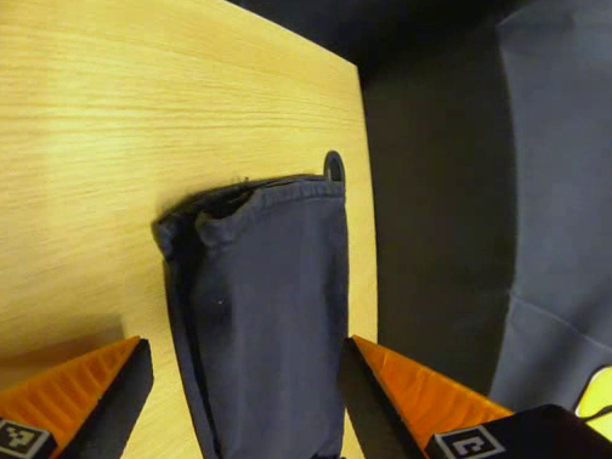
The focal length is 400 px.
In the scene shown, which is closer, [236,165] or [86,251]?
[86,251]

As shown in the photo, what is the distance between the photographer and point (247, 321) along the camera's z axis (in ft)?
0.711

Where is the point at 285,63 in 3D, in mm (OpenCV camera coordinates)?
(-14, -156, 296)

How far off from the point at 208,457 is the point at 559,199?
16.54 inches

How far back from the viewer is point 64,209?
129 mm

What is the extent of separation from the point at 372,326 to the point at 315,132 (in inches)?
12.07

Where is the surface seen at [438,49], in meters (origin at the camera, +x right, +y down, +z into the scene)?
(0.161, -0.230, 0.387)

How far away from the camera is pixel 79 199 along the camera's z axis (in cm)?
13.5

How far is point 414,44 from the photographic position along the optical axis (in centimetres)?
40.2

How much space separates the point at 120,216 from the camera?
0.509ft

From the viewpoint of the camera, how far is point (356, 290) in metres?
0.449

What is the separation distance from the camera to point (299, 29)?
45.8cm

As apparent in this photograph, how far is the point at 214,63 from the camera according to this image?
0.700ft

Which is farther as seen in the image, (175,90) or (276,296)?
(276,296)

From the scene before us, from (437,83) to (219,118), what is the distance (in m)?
0.296

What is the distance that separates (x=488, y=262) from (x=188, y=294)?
35.6cm

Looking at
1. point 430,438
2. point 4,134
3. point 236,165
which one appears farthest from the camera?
point 236,165

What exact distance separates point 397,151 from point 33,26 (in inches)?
16.23

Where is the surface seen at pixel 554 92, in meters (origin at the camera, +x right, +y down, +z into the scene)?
(0.275, -0.156, 0.334)

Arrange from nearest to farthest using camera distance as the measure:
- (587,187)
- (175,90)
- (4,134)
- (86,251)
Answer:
(4,134)
(86,251)
(175,90)
(587,187)

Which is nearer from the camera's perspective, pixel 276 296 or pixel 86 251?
pixel 86 251

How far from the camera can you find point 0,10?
0.089 m

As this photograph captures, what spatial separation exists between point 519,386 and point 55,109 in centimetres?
57.3
